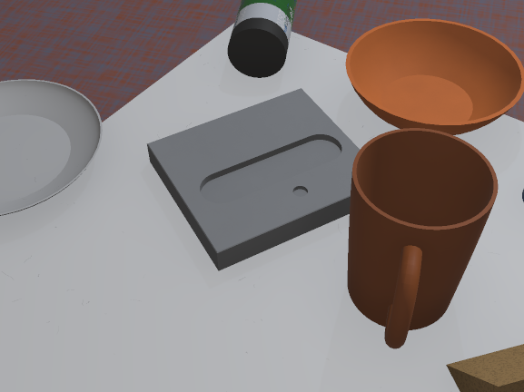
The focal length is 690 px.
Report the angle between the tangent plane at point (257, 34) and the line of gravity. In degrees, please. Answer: 1
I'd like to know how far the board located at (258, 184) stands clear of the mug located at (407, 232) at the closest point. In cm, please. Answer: 3.0
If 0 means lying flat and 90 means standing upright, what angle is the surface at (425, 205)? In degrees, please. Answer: 87
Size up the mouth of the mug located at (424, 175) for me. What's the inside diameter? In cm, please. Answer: 6.6
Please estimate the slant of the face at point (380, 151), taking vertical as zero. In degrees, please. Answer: 2
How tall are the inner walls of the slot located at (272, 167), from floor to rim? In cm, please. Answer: 0.5
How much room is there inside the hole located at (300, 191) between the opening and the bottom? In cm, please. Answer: 0.3
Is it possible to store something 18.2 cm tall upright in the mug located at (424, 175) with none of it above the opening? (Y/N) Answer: N
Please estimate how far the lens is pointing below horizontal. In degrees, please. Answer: 47
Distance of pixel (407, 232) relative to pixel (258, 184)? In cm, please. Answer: 14.8
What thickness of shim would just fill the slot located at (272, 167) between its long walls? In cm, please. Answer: 2.8
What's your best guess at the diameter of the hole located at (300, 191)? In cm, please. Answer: 0.9
